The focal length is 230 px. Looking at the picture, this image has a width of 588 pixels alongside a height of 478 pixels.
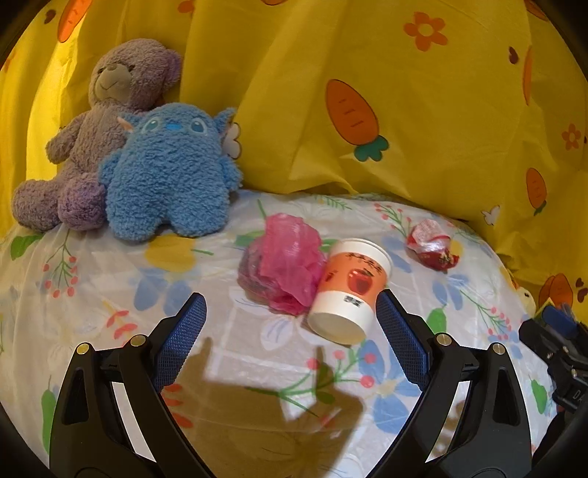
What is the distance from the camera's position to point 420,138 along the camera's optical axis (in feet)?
1.036

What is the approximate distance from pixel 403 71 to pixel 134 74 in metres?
0.442

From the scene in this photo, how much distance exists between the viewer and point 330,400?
0.144 metres

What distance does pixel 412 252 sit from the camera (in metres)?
0.317

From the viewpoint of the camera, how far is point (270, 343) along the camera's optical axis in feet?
0.592

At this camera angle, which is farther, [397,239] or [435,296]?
[397,239]

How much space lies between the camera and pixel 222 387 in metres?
0.139

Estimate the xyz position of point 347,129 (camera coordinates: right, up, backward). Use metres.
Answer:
(0.098, 0.181, -0.347)

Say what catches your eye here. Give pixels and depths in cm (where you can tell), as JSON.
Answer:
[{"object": "crumpled pink plastic bag", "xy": [285, 266], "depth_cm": 17.0}, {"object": "yellow carrot-print cloth", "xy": [404, 111], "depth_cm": 30.6}, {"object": "blue plush", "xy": [173, 172], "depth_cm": 22.7}, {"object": "purple teddy bear", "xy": [96, 129]}]

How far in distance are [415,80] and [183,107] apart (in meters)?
0.365

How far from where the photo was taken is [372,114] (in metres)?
0.329

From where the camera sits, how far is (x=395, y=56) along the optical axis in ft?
0.824

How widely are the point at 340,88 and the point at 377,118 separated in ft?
0.288

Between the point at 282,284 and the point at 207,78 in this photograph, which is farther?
the point at 207,78

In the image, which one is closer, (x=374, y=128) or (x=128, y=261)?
(x=128, y=261)

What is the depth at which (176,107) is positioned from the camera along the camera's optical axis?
24.5cm

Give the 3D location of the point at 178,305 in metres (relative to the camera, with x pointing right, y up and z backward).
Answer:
(-0.107, -0.068, -0.187)

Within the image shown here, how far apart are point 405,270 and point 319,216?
0.150 m
